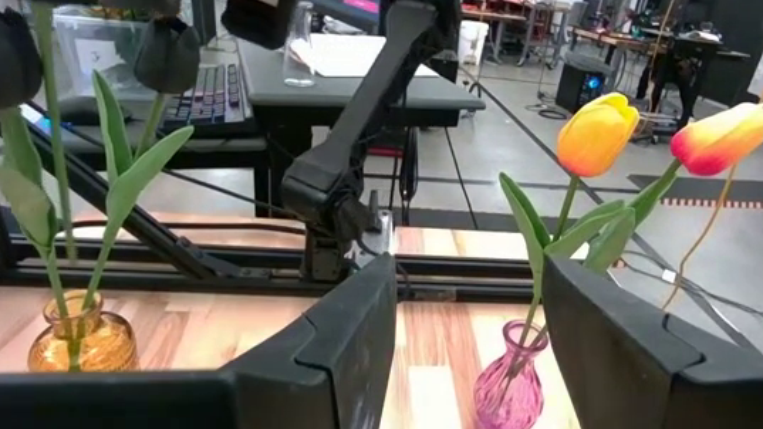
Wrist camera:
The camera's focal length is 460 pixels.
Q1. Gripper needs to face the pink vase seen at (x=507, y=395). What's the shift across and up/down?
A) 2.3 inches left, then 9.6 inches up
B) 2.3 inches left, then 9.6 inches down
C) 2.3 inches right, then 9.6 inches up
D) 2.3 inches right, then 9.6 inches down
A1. D)

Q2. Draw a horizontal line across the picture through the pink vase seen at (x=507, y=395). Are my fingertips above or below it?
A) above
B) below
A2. A)

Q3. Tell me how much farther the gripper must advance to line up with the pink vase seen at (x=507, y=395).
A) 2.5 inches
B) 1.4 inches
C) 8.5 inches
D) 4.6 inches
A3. C)

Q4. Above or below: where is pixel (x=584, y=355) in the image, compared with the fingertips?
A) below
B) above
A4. A)

